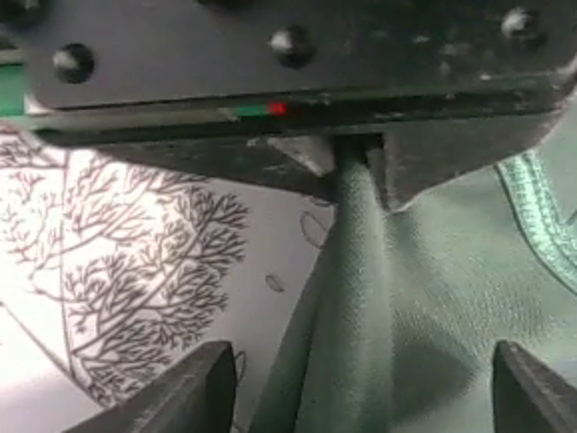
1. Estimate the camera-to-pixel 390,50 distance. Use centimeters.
6.9
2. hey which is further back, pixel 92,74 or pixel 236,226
pixel 236,226
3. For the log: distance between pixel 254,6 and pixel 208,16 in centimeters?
0.4
